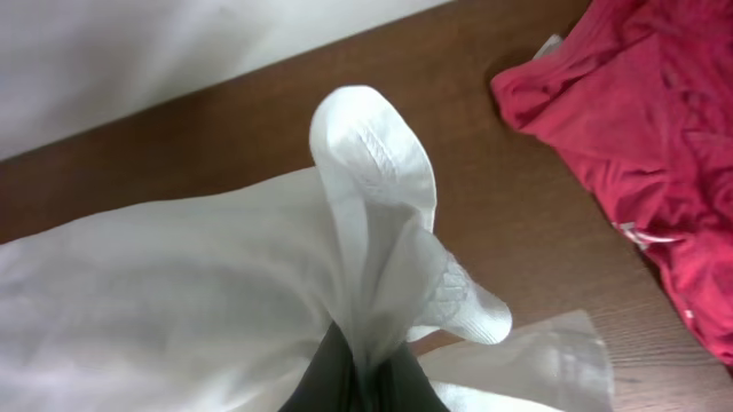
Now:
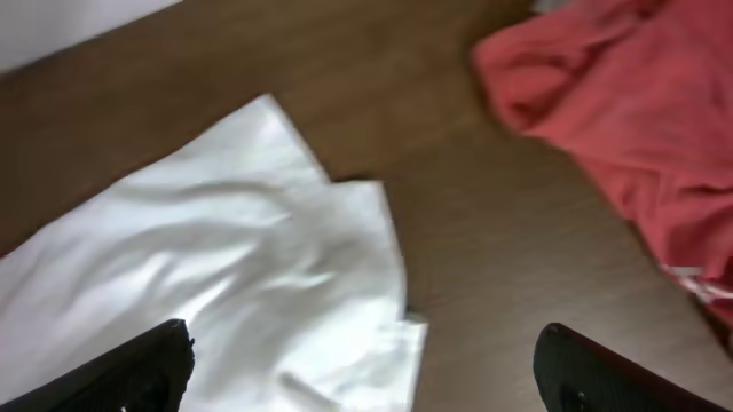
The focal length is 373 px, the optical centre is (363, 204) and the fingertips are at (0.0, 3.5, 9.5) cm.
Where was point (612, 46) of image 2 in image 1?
[578, 81]
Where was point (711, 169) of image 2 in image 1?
[644, 160]
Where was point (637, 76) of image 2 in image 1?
[594, 99]
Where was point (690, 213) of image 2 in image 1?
[631, 188]
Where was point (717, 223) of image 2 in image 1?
[647, 194]
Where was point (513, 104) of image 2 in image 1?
[515, 113]
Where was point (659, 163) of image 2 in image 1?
[610, 154]
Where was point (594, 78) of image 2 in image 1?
[566, 99]
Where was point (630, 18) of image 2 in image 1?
[591, 64]
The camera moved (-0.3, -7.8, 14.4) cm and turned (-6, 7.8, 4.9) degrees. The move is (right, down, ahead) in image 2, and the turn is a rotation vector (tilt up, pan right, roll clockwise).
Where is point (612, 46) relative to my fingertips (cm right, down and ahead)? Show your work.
In image 1: (578, 81)
Lens distortion: small
Corrected for the turn = (578, 81) rotated by (6, -7.8, -4.9) degrees = (510, 30)
Parallax in x = 510 - 612 = -102 px
Pixels from centre = 510 - 363 = 147 px
Depth = (focal length * move right - pixels from centre * move ahead) / parallax = (373 * (-0.3) - 147 * 14.4) / (-102) = (-111.9 - 2116.8) / (-102) = -2228.7 / (-102) = 21.8 cm
Right of the camera: about 14.7 cm
Down from the camera: about -9.4 cm
From the fingertips = (right, down, depth) - fingertips = (14.7, -9.4, 21.8) - (0.0, 3.5, 9.5) = (14.7, -12.9, 12.3) cm
Between the fingers? no
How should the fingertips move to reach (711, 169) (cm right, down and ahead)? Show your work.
In image 1: (644, 160)
Lens distortion: small
Corrected for the turn = (644, 160) rotated by (6, -7.8, -4.9) degrees = (570, 105)
Parallax in x = 570 - 711 = -141 px
Pixels from centre = 570 - 363 = 207 px
Depth = (focal length * move right - pixels from centre * move ahead) / parallax = (373 * (-0.3) - 207 * 14.4) / (-141) = (-111.9 - 2980.8) / (-141) = -3092.7 / (-141) = 21.9 cm
Right of the camera: about 20.7 cm
Down from the camera: about -2.1 cm
From the fingertips = (right, down, depth) - fingertips = (20.7, -2.1, 21.9) - (0.0, 3.5, 9.5) = (20.7, -5.6, 12.4) cm
Between the fingers? no
